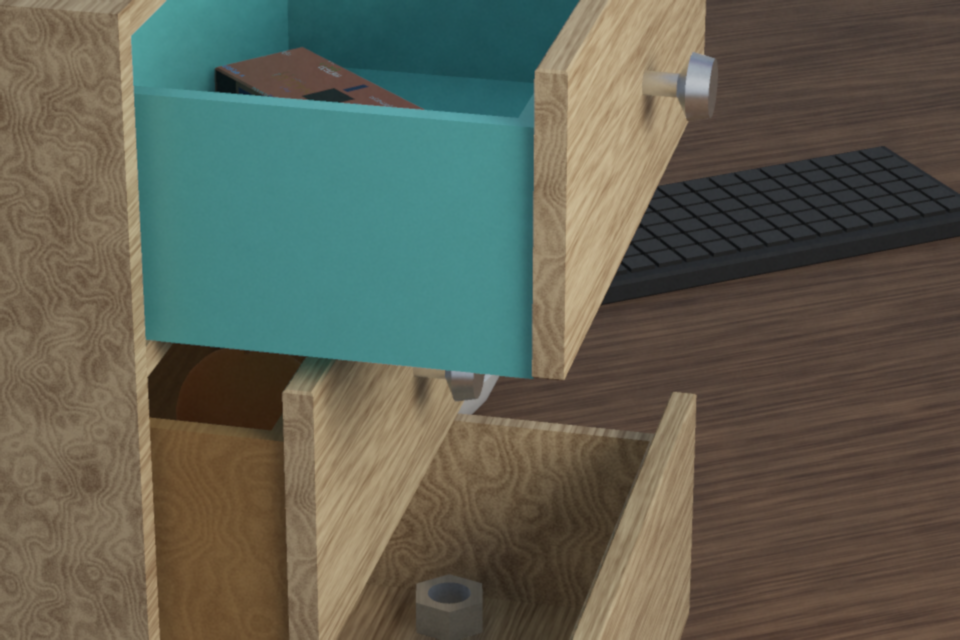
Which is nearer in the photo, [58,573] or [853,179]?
[58,573]

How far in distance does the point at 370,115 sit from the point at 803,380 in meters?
0.728

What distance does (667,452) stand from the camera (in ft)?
4.695

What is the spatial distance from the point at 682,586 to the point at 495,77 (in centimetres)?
26.5

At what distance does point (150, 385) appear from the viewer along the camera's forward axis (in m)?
1.455

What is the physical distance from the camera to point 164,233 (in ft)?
3.822

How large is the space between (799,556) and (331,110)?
1.876 feet

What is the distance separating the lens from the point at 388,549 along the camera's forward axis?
1550mm

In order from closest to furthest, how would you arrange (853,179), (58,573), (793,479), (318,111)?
(318,111) < (58,573) < (793,479) < (853,179)

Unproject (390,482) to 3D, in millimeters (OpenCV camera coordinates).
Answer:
(-38, 68, 1313)

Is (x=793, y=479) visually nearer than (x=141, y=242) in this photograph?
No

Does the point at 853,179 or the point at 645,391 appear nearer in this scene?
the point at 645,391

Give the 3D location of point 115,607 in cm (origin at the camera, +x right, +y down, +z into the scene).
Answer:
(-14.1, 11.1, 121.4)

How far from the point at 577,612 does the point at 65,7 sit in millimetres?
528

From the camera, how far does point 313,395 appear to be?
117.7 cm

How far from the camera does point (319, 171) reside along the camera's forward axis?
114.0 centimetres

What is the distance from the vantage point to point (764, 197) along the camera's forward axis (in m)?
2.016

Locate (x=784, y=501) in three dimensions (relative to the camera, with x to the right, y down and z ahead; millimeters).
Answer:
(163, 97, 1674)

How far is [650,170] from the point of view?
1299 mm

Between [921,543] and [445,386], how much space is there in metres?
0.348

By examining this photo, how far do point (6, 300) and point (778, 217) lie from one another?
89.7 cm

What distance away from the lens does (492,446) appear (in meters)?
1.513

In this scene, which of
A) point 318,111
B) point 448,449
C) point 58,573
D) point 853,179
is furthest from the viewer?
point 853,179
